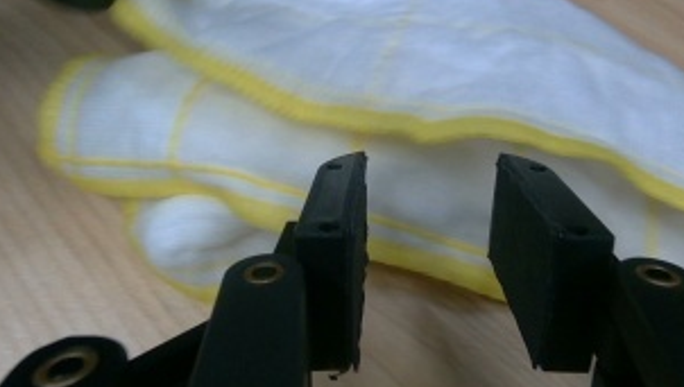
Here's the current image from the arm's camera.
pixel (433,155) depth estimate: 14 centimeters
spatial distance pixel (592,75) to pixel (508,161): 5 centimeters
pixel (37,322) depth value: 14 centimeters
pixel (592,75)/pixel (300,32) farther from lens: Pixel (300,32)
pixel (146,80) distance from viewpoint: 16 centimeters
